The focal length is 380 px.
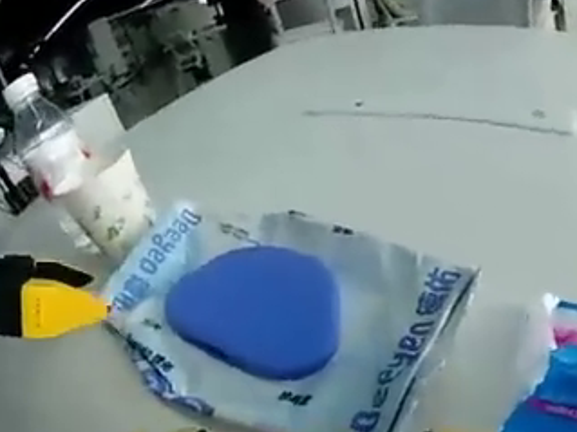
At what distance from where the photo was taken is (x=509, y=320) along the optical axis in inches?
5.76

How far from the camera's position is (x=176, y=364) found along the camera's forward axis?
178 millimetres

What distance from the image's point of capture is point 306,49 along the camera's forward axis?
0.866m

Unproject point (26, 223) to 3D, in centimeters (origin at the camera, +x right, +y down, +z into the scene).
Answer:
(-41.9, -0.3, 50.5)

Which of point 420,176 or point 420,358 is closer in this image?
point 420,358

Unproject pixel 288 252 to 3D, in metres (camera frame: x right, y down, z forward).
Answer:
(0.000, 0.020, 0.213)

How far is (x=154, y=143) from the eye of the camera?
1.829 ft

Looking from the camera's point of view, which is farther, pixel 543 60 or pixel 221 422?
pixel 543 60

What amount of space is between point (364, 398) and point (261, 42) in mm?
3614

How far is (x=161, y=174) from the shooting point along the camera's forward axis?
1.400 feet

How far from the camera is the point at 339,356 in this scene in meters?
0.152

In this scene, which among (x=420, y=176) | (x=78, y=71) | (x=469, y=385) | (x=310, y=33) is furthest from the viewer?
(x=78, y=71)

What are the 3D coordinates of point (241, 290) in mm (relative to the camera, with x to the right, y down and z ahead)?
(-25, 39, 199)

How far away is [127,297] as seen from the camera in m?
0.225

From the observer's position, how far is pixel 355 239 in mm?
203

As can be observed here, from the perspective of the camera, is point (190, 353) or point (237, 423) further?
point (190, 353)

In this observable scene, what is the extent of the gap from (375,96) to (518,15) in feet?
3.274

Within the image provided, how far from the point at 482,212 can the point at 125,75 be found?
551.7 cm

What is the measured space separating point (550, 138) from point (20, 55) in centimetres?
597.2

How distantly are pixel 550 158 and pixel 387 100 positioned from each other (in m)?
0.209

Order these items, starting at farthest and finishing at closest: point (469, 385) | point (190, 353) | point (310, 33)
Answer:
1. point (310, 33)
2. point (190, 353)
3. point (469, 385)

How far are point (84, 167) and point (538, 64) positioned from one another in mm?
573

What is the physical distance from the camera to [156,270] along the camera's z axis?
0.236 m
